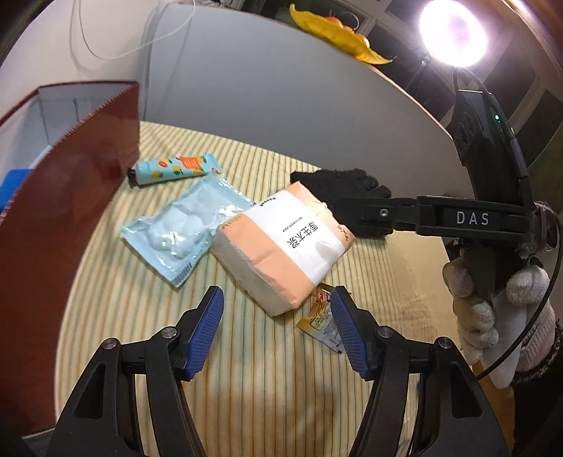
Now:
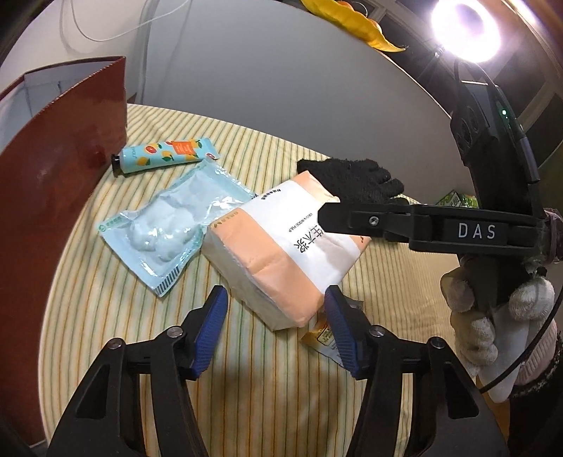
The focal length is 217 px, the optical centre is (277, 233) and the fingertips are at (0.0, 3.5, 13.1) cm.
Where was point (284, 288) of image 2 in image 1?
[280, 276]
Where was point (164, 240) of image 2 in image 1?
[178, 241]
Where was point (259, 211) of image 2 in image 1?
[258, 216]
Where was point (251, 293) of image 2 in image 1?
[252, 283]
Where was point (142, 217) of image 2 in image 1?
[158, 222]
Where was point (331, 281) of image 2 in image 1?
[319, 271]
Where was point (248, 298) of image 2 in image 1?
[250, 288]
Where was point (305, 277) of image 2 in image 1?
[297, 268]
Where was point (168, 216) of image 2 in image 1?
[181, 221]
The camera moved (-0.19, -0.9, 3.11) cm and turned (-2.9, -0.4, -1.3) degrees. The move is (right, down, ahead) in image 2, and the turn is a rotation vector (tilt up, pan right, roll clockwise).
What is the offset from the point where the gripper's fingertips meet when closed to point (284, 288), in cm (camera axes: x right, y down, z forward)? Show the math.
In image 1: (280, 276)
Lens distortion: small
Corrected for the turn = (280, 276) rotated by (2.9, 0.4, 1.3) degrees = (281, 265)
Shift in y = 265 − 288 = -23 px
Pixels from centre = 265 − 233 = 32 px
Depth = (focal length × move down − pixels from centre × move ahead) / shift = (217 × (-0.9) − 32 × 3.11) / (-23) = (-195.3 − 99.52) / (-23) = -294.82 / (-23) = 12.8 cm
Right of the camera = (x − centre x) × depth / focal length = (284 − 277) × 12.8 / 217 = 0.4 cm
Down from the camera = (y − centre y) × depth / focal length = (288 − 233) × 12.8 / 217 = 3.2 cm
From the fingertips = (right, down, depth) − fingertips = (0.4, 3.2, 12.8) − (0.0, 3.5, 13.1) = (0.4, -0.3, -0.3) cm
Between the fingers? yes
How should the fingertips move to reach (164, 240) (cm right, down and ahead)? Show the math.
In image 1: (178, 241)
Lens distortion: too large to triangulate
Estimated depth ≈ 14.0 cm
Right of the camera ≈ -8.1 cm
Down from the camera ≈ 0.5 cm
From the fingertips = (right, down, depth) − fingertips = (-8.1, 0.5, 14.0) − (0.0, 3.5, 13.1) = (-8.1, -3.0, 0.9) cm
Between the fingers? no
